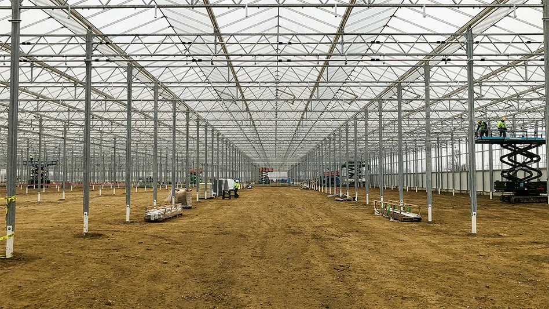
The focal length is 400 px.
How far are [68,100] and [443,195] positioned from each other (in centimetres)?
3228

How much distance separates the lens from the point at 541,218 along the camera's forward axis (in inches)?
735

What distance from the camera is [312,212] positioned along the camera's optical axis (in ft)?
72.0

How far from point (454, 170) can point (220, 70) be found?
3107 centimetres

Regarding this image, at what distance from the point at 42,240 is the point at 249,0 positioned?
442 inches

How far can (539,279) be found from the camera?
7.79m

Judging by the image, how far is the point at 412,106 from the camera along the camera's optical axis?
29.6 metres

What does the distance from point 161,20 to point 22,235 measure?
9.45 m

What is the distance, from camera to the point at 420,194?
41.8 m

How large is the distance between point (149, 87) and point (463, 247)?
1742 cm

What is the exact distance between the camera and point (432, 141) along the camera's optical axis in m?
46.0

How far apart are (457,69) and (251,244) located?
16.1 meters

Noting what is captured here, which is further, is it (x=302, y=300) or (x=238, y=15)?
(x=238, y=15)

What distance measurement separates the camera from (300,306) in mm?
6230

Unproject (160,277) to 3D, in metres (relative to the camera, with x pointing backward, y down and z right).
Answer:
(-8.03, 2.49, -2.31)

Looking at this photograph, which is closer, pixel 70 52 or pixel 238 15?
pixel 238 15

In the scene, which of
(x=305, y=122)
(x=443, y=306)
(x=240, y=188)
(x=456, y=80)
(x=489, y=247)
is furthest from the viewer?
(x=240, y=188)

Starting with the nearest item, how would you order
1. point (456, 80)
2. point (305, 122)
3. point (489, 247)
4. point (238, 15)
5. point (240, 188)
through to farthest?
point (489, 247)
point (238, 15)
point (456, 80)
point (305, 122)
point (240, 188)

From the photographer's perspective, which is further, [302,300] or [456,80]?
[456,80]

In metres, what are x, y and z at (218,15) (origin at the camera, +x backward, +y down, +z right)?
(-15.30, -5.37, -2.16)

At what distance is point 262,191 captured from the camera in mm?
51094

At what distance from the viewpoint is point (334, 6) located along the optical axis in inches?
454

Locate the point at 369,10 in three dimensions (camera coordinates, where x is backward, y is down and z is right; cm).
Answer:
(-1497, -542, 360)
